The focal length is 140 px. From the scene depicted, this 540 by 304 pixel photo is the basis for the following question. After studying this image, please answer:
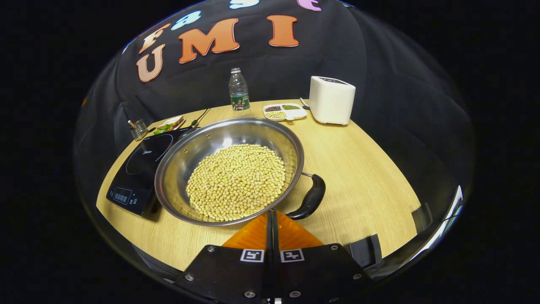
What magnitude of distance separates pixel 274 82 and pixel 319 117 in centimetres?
40.4

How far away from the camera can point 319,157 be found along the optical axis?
0.289 meters

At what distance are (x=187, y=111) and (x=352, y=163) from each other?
33.89 inches

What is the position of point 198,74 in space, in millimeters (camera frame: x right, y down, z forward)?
(-391, -500, 525)

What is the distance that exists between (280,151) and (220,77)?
619mm

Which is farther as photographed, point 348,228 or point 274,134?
point 274,134

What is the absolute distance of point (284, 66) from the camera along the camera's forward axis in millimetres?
559

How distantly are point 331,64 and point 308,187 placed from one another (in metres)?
0.758

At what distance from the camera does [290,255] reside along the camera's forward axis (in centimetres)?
5.9

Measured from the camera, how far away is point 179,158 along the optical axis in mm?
237

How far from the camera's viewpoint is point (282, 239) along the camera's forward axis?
0.085m

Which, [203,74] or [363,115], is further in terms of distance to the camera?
[363,115]

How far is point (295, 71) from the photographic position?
22.94 inches

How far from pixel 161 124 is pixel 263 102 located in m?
0.586

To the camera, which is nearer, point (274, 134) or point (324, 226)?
point (324, 226)

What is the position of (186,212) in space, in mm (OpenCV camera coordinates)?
(-127, 98, 157)

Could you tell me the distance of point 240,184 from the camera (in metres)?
0.223

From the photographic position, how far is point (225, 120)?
0.288 meters

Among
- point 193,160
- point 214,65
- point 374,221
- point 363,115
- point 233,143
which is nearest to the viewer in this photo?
point 374,221

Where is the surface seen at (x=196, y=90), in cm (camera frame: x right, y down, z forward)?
(-41.6, -40.9, 59.2)

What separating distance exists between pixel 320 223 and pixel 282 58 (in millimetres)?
773

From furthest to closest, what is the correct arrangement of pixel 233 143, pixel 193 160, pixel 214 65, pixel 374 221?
pixel 214 65 > pixel 233 143 > pixel 193 160 > pixel 374 221

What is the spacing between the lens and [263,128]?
283mm
